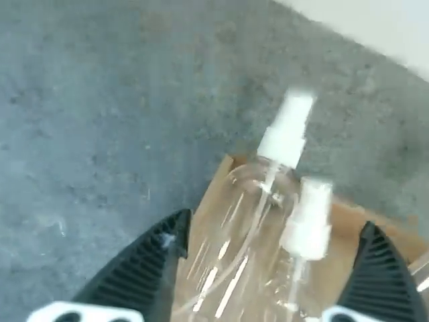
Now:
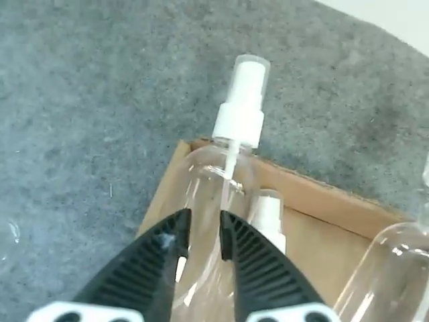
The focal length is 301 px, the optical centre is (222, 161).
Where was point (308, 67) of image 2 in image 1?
[328, 91]
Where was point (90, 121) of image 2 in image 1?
[132, 131]
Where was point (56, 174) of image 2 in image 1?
[101, 178]
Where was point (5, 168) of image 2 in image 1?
[56, 170]
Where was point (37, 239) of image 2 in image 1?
[83, 235]
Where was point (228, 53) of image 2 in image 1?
[256, 76]
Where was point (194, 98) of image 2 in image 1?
[225, 116]
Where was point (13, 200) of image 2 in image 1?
[61, 200]
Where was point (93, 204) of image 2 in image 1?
[133, 207]
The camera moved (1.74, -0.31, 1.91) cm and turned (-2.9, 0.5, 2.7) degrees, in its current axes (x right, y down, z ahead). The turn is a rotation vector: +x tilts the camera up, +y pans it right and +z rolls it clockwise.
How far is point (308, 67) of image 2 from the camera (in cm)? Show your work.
In image 1: (328, 91)
Lens distortion: small
Corrected for the turn = (328, 91) rotated by (2.9, -0.5, -2.7) degrees = (323, 70)
Parallax in x = 323 - 308 = 15 px
Pixels from centre = 323 - 222 = 101 px
Depth = (focal length * move right - pixels from centre * move ahead) / parallax = (301 * 1.74 - 101 * 1.91) / 15 = (523.74 - 192.91) / 15 = 330.83 / 15 = 22.1 cm
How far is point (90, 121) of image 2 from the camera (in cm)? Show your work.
In image 1: (132, 131)
Lens distortion: small
Corrected for the turn = (132, 131) rotated by (2.9, -0.5, -2.7) degrees = (127, 120)
Parallax in x = 127 - 90 = 37 px
Pixels from centre = 127 - 222 = -95 px
Depth = (focal length * move right - pixels from centre * move ahead) / parallax = (301 * 1.74 - (-95) * 1.91) / 37 = (523.74 - (-181.45)) / 37 = 705.19 / 37 = 19.1 cm
